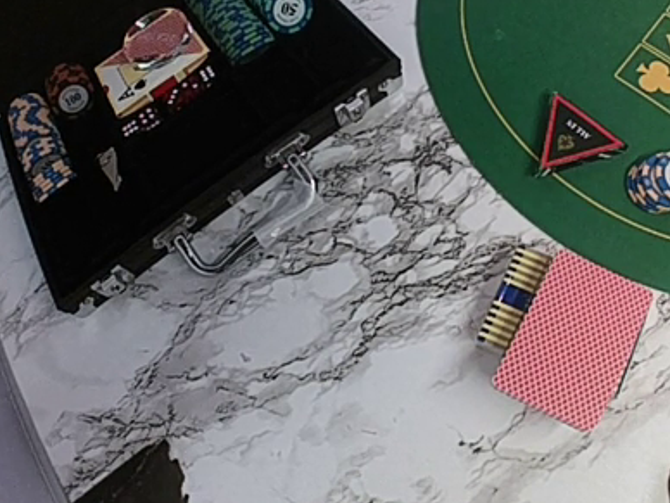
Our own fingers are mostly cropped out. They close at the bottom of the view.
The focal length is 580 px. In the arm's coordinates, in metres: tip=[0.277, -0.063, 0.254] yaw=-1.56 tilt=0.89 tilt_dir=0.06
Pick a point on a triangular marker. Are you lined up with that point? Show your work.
Triangular marker: at (577, 139)
Spot straight below the gripper: (451, 460)
Offset right in the image ≈ 0.093 m
Offset up in the image ≈ 0.204 m
Image right, in the arm's axes = (cos(yaw), sin(yaw)) = (cos(-1.56), sin(-1.56)) = (0.011, -1.000)
Image up, in the arm's axes = (-sin(yaw), cos(yaw)) = (1.000, 0.011)
Move = offset right × image right + offset up × image up = 0.093 × (0.011, -1.000) + 0.204 × (1.000, 0.011) = (0.205, -0.091) m
Target = tip + move = (0.277, -0.063) + (0.205, -0.091) = (0.482, -0.154) m
Length of the move = √(0.205² + (-0.091)²) = 0.224 m
Lined up (within 0.02 m)? 0.224 ≥ 0.02, so no
